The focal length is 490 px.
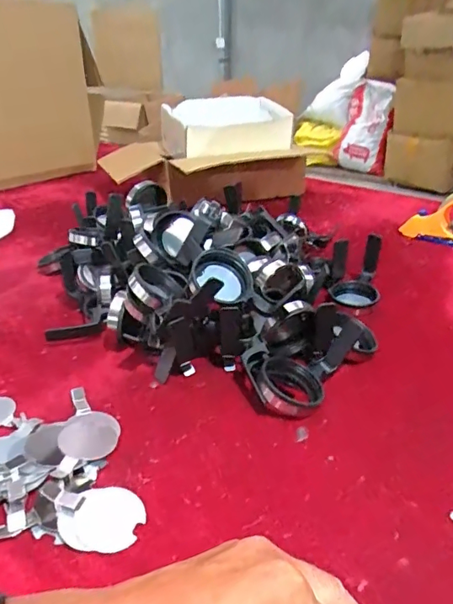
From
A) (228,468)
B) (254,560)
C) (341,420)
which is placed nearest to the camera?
(254,560)

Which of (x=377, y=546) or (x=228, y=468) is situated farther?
(x=228, y=468)

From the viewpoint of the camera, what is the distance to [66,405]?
538 millimetres

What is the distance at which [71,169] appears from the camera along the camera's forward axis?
1.661 m

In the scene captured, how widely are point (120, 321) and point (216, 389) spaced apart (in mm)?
156

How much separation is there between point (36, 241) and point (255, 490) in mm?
792

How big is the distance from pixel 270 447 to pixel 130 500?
14.6cm

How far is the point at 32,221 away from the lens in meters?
1.138

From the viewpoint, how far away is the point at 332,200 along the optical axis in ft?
4.707

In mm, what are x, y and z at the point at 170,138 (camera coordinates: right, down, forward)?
(-148, -433, 1283)

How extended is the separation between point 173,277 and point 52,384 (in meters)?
0.201

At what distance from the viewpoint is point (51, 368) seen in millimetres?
619

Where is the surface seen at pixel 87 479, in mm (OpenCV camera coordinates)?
(-128, 165, 449)

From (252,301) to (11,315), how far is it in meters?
0.417

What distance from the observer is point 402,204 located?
120.9 cm

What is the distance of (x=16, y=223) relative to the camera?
1.107 metres

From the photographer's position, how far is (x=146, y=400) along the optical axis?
1.859ft

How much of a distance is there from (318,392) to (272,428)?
67mm

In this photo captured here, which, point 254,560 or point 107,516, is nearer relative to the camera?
point 254,560

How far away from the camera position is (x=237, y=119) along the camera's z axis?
128.8 centimetres

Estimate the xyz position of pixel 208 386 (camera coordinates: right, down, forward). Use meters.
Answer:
(-0.022, 0.101, 0.579)

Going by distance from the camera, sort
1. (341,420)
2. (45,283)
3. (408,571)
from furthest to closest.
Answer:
(45,283)
(341,420)
(408,571)

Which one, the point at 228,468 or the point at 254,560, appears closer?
the point at 254,560
